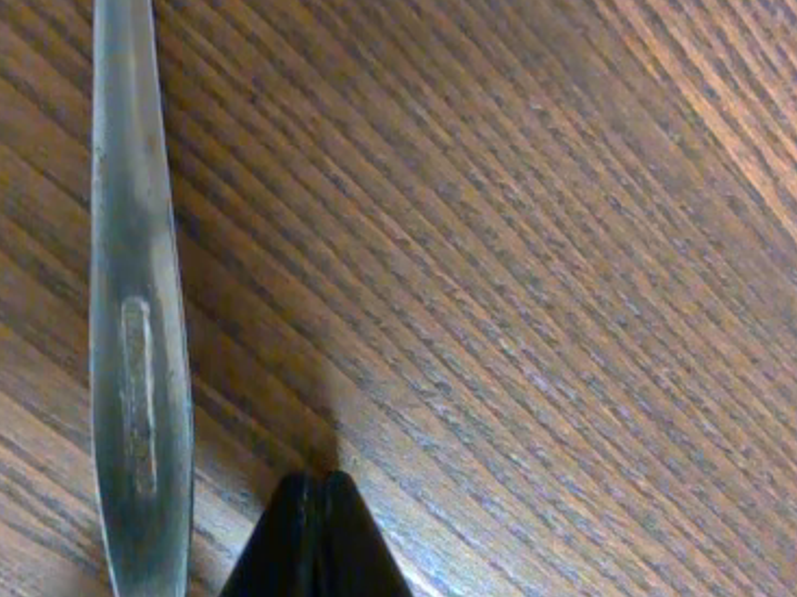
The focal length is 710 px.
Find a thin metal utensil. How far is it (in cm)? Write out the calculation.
Pixel: (140, 378)
Endpoints: (93, 301), (182, 296)
Size in the image = √((182 - 93)² + (301 - 296)²) = 89 px
Actual size ≈ 1.1 cm
Depth = focal length · actual size / size in the image = 710 · 1.1 / 89 = 8.8 cm
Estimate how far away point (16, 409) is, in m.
0.089
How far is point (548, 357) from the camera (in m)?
0.099
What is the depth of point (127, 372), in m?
0.088
